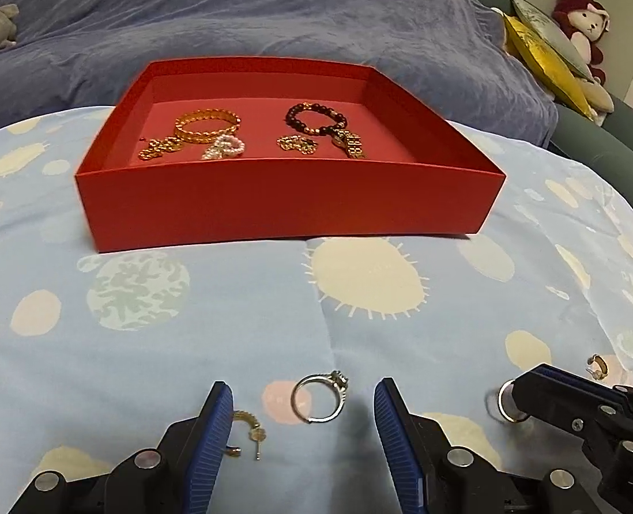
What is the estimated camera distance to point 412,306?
18.0 centimetres

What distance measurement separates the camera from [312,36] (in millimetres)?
765

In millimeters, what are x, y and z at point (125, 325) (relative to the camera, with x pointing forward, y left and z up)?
(140, 84, -28)

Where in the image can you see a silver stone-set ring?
(321, 397)

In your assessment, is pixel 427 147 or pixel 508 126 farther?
pixel 508 126

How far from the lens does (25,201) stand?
0.189 metres

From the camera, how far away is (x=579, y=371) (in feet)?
0.550

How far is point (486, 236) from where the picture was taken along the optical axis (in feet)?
0.814

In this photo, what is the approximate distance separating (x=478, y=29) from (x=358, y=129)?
1.323 meters

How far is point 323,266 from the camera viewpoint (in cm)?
18.9

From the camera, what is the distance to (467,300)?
0.192m

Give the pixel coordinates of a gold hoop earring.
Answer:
[246, 431]

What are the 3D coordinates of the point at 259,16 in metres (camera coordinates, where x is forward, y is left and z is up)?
(0.890, 0.162, 0.732)

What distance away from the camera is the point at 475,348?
0.167 m

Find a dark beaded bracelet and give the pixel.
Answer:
[316,118]

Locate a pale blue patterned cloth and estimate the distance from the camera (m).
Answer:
(131, 330), 0.139 m

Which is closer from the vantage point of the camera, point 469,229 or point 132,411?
point 132,411

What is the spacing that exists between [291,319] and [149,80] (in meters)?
0.292

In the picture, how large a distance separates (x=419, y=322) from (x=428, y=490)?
4.43 inches

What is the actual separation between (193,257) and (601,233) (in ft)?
1.412

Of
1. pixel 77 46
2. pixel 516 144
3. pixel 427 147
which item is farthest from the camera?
pixel 77 46

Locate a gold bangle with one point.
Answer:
[207, 124]
